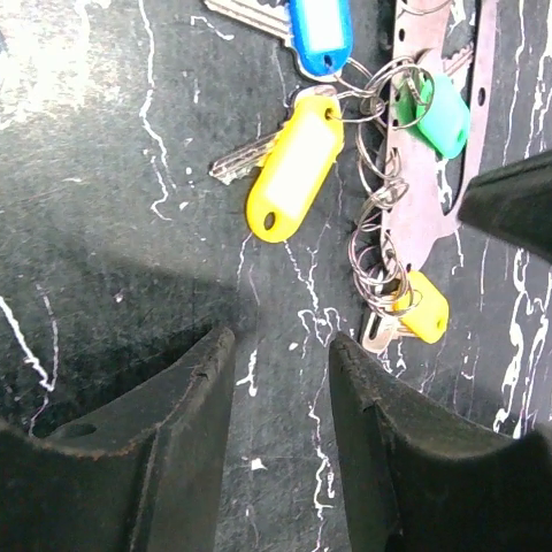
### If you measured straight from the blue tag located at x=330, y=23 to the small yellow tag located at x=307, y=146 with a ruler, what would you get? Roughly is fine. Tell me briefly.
Just about 4 cm.

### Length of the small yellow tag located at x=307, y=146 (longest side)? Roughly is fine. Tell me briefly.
Around 5 cm, longest side.

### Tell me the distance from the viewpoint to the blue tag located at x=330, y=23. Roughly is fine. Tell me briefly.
Maybe 15 cm.

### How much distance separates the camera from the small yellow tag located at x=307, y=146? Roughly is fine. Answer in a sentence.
The small yellow tag located at x=307, y=146 sits about 15 cm away.

